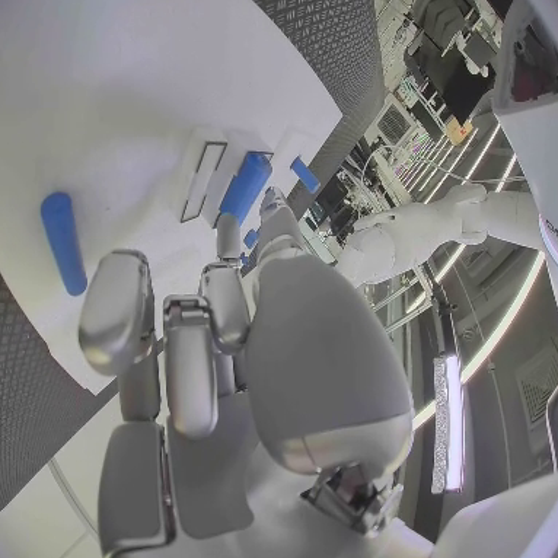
1. What distance separates the spot at pixel [332, 143] from the camera?
36.3 centimeters
2. What distance separates the spot at pixel [219, 179] from the camera?
13.4 centimeters
3. What distance separates the spot at pixel [262, 171] from the camera?
14.1 centimeters
4. What distance separates the spot at pixel [179, 276] from the camera?
21.1 centimeters
5. What distance separates the spot at pixel [179, 179] from the camera?
11.4 centimeters
6. What distance separates the spot at pixel [131, 142] from the camera?
6.8 centimeters
